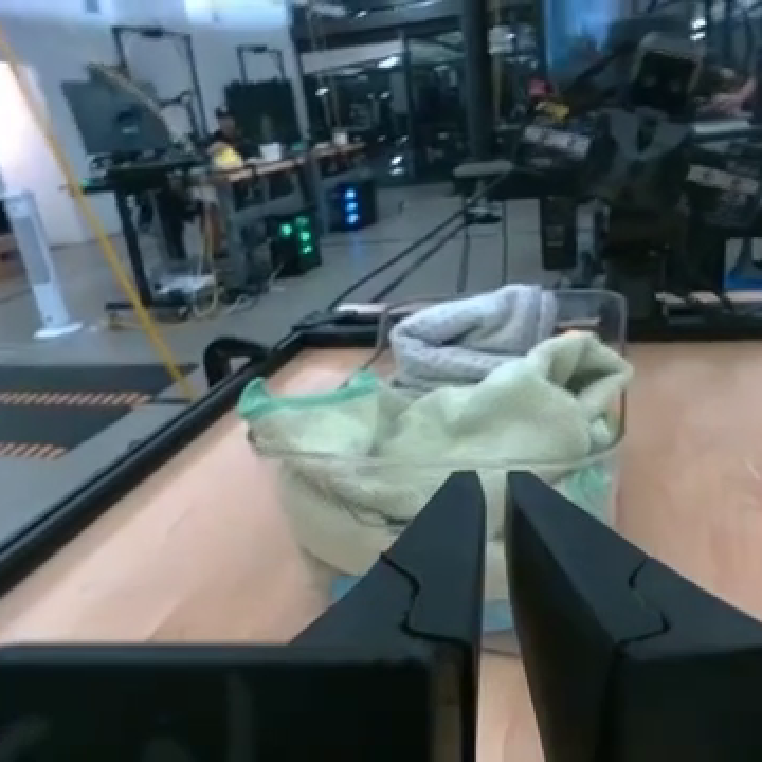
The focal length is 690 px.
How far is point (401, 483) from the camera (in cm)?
29.5
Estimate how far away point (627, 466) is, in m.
0.454
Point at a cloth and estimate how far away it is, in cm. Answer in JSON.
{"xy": [479, 331], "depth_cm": 40.7}
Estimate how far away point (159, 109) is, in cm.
441.9
